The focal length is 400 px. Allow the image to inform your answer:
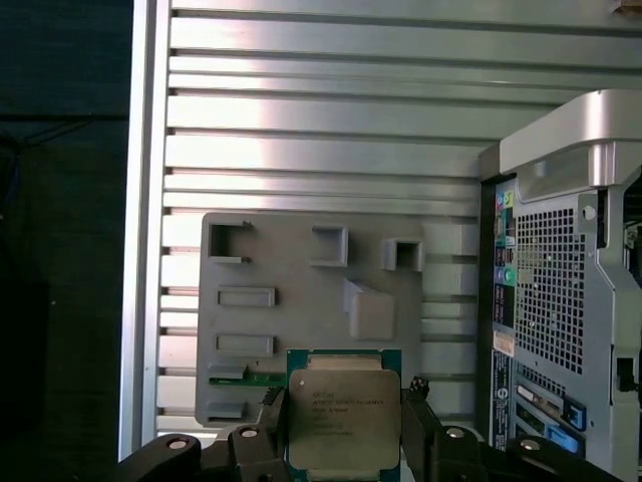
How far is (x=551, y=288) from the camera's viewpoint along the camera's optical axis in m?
0.291

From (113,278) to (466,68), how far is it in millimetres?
1158

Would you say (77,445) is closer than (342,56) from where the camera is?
No

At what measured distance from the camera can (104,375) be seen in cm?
120.2

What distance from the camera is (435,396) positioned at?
39.7 cm

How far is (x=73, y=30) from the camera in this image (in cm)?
122.7

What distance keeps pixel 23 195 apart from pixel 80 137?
0.825ft

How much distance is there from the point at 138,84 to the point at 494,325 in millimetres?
419

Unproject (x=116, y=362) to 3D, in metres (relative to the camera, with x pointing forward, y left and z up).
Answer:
(1.203, 0.619, -0.352)

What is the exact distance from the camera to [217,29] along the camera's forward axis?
1.299 feet

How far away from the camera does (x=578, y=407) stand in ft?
0.838

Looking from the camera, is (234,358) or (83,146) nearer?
(234,358)

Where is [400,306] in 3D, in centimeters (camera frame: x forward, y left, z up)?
(39.2, -8.0, -5.9)

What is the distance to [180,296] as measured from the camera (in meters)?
0.393

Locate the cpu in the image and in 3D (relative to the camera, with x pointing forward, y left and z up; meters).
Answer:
[342,416], at (0.151, -0.009, -0.065)

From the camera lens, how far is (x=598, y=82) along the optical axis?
1.326 feet

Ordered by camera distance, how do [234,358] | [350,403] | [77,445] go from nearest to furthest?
[350,403]
[234,358]
[77,445]

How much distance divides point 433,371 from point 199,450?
33.4 cm
